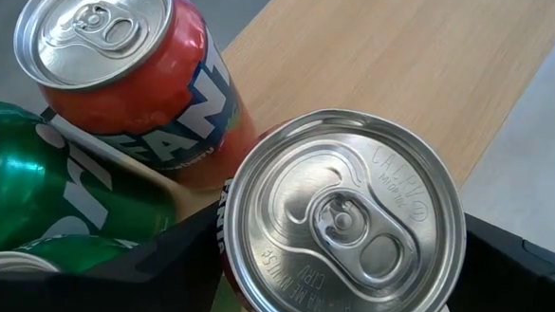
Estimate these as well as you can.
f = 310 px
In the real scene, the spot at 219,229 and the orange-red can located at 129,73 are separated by 6.0 cm, point to point.
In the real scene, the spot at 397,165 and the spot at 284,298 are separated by 4.3 cm, point to point.
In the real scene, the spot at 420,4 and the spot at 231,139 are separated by 19.7 cm, point to point.
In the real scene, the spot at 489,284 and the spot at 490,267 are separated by 0.4 cm, point to point.
